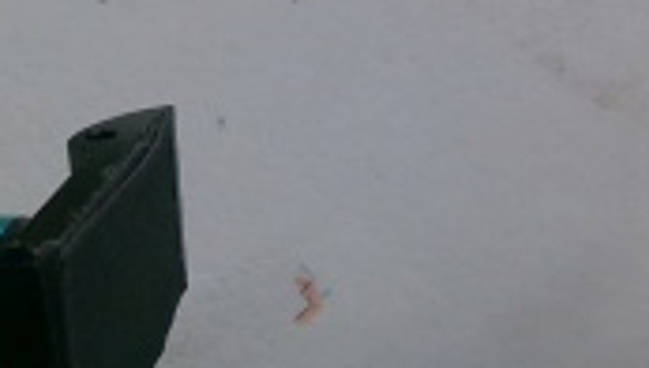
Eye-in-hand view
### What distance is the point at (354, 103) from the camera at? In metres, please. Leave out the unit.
0.210

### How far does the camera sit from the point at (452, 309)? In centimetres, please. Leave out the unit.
17.5

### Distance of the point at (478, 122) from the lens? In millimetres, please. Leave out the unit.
205

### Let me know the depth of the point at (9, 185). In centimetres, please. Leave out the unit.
19.7

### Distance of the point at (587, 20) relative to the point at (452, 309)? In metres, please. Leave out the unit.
0.100

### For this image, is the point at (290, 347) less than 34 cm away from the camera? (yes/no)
Yes.

